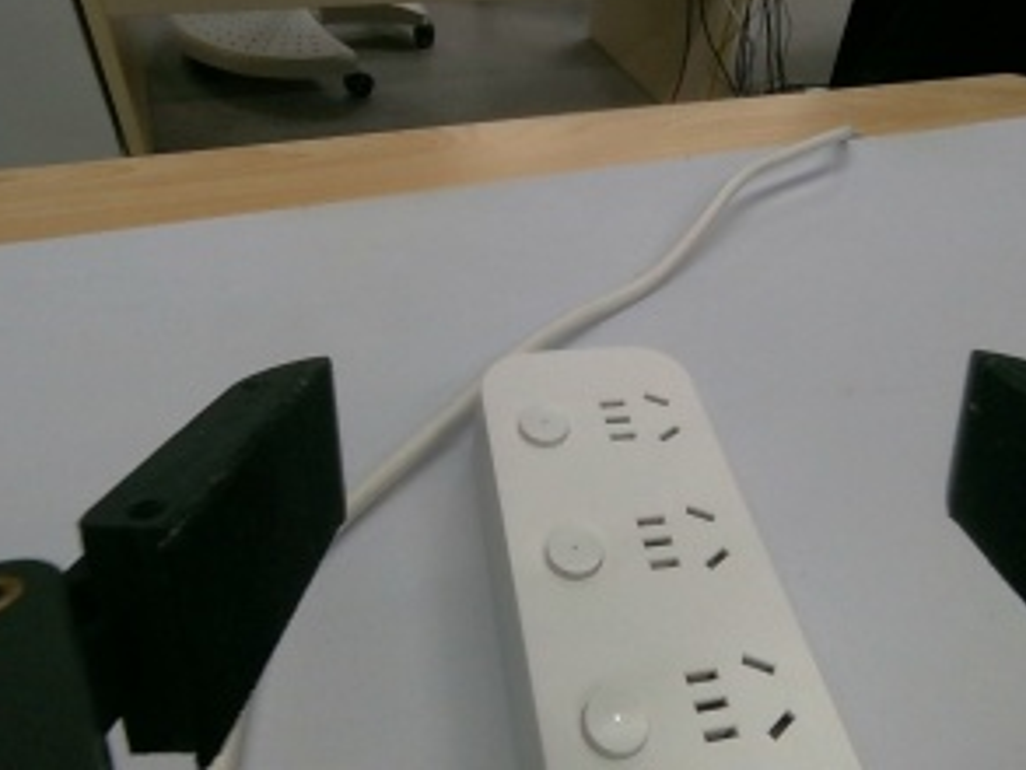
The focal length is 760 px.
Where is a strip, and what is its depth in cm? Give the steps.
Pixel: (646, 575)
Edge pixels: (513, 585), (761, 540)
Span in the image = sqrt((761 - 513)**2 + (585 - 540)**2) = 252 px
Physical span ~ 6.6 cm
Distance = focal length * physical span / span in the image = 760 * 6.6 / 252 = 19.9 cm
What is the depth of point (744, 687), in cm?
17.1
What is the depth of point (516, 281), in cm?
31.6
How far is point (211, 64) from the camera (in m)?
1.634
